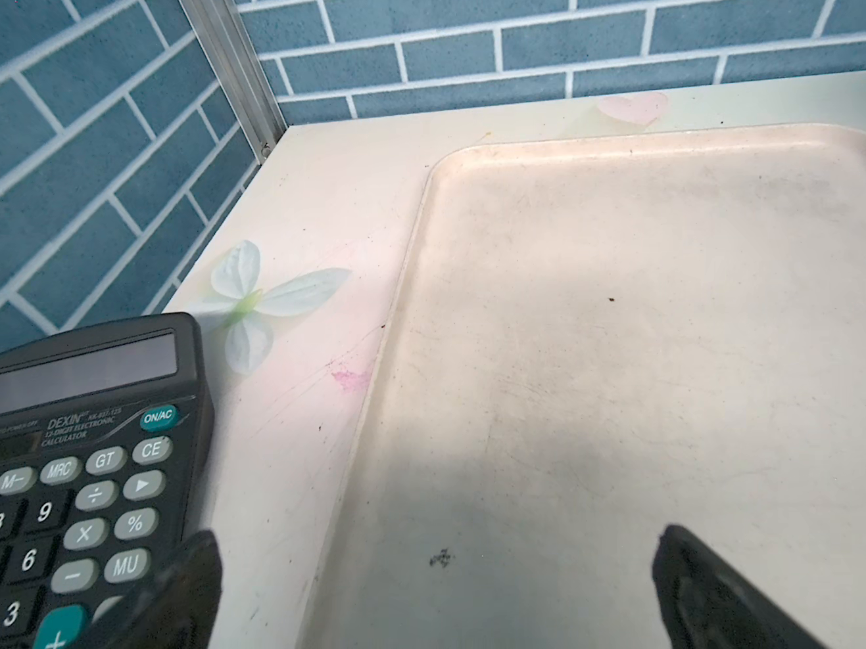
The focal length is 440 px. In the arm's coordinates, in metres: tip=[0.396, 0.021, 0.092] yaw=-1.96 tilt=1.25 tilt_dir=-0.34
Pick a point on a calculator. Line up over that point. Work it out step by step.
Calculator: pixel (64, 510)
Going straight down, the gripper lands at: (468, 627)
Offset right in the image ≈ -0.165 m
Offset up in the image ≈ 0.041 m
Image right, in the arm's axes = (cos(yaw), sin(yaw)) = (cos(-1.96), sin(-1.96)) = (-0.379, -0.925)
Image up, in the arm's axes = (-sin(yaw), cos(yaw)) = (0.925, -0.379)
Move = offset right × image right + offset up × image up = -0.165 × (-0.379, -0.925) + 0.041 × (0.925, -0.379) = (0.100, 0.137) m
New position = tip + move = (0.396, 0.021) + (0.100, 0.137) = (0.496, 0.158) m
Length of the move = √(0.100² + 0.137²) = 0.170 m
Lined up already (within 0.02 m)? 0.170 ≥ 0.02, so no
